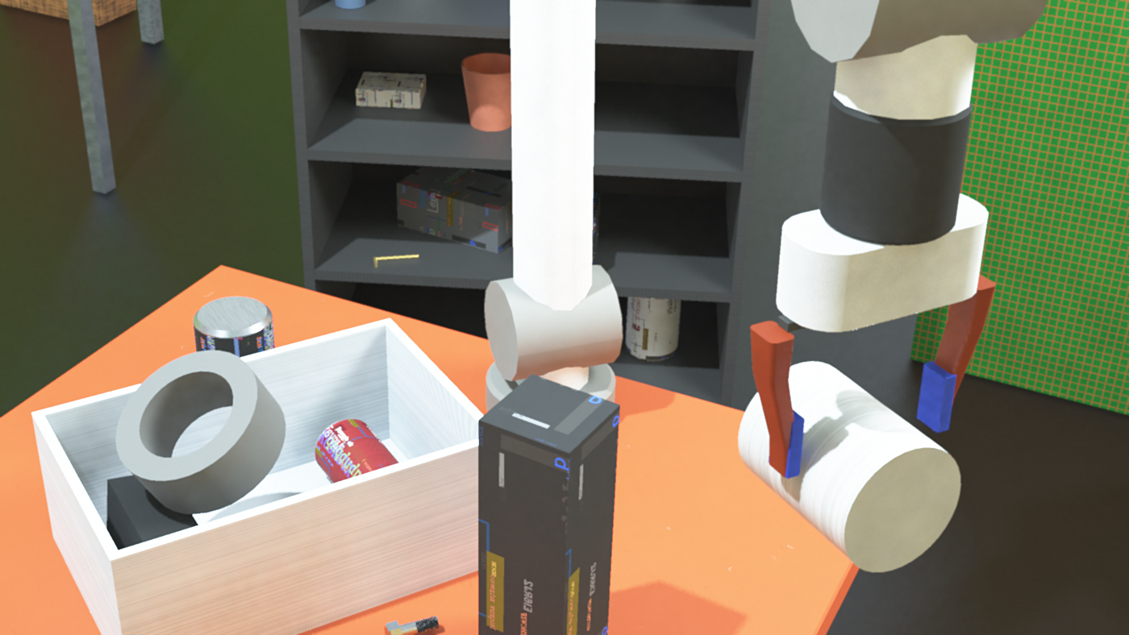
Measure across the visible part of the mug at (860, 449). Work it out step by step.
True size ≈ 7.7 cm
Edge pixels: (802, 516), (893, 413)
Size in pixels = √((893 - 802)² + (516 - 413)²) = 137 px
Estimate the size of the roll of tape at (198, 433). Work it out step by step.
True size ≈ 11.1 cm
Edge pixels: (140, 481), (262, 383)
Size in pixels = √((262 - 140)² + (481 - 383)²) = 156 px
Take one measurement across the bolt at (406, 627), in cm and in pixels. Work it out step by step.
True size ≈ 4.1 cm
Edge pixels: (385, 630), (438, 623)
Size in pixels = √((438 - 385)² + (630 - 623)²) = 53 px
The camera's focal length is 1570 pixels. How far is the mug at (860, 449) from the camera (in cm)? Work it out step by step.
Distance from the camera = focal length × true size / size in pixels = 1570 × 7.7 / 137 = 88.2 cm
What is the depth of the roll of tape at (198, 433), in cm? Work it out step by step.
Distance from the camera = focal length × true size / size in pixels = 1570 × 11.1 / 156 = 111.7 cm
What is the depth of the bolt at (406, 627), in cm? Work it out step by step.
Distance from the camera = focal length × true size / size in pixels = 1570 × 4.1 / 53 = 121.5 cm
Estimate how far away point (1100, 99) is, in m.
2.361
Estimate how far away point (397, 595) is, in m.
1.199
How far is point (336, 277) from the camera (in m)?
2.154
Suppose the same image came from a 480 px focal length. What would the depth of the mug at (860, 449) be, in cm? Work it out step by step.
Distance from the camera = focal length × true size / size in pixels = 480 × 7.7 / 137 = 27.0 cm
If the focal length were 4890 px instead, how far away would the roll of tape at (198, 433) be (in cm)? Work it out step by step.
Distance from the camera = focal length × true size / size in pixels = 4890 × 11.1 / 156 = 347.9 cm
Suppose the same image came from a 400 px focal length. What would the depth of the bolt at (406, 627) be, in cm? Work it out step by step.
Distance from the camera = focal length × true size / size in pixels = 400 × 4.1 / 53 = 30.9 cm
